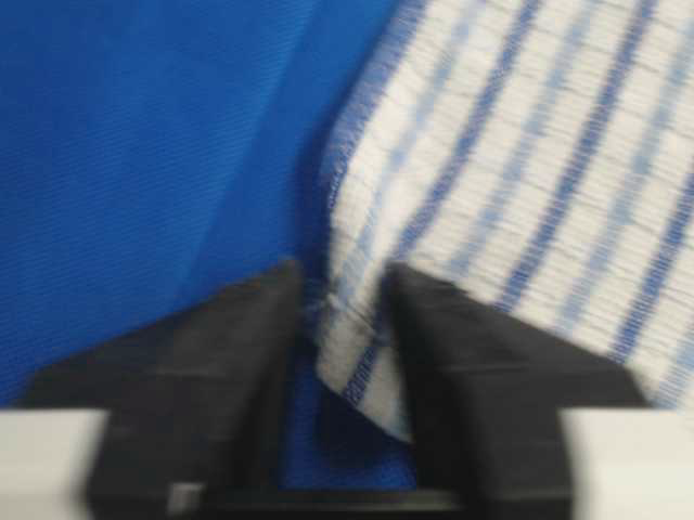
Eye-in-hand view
Work out whether the spot at <462, 381> or the towel @ <521, 163> is the more distant one.
Answer:
towel @ <521, 163>
Which is at a greater distance from the camera, the spot at <47, 297> or the spot at <223, 377>?
Answer:
spot at <47, 297>
Tell me the distance between the towel @ <521, 163> and the spot at <462, 381>. (Unit: centimetres) Digits only.
Answer:
7.8
Can you tell how far the spot at <166, 147> is from the camera? (Unit: centimetres) Digits only.
Answer:
15.4
